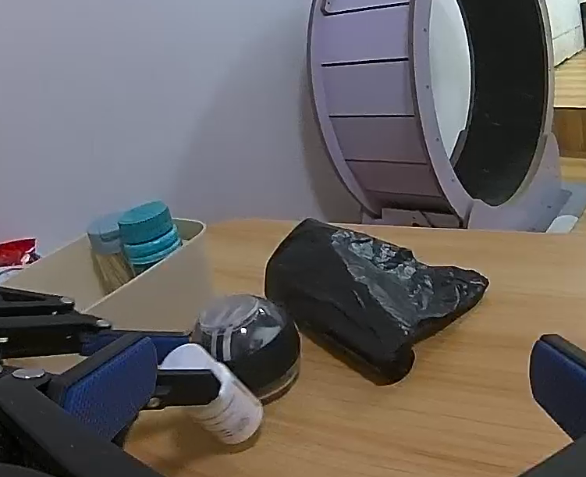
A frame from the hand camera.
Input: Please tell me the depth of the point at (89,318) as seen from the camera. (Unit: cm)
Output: ~29.6 cm
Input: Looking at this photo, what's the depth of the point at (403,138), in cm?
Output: ~115.3 cm
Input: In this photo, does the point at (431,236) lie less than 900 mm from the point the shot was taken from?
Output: yes
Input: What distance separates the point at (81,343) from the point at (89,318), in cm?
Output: ~1.4 cm
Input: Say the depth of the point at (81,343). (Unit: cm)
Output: ~29.0 cm
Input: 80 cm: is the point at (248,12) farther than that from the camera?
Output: yes
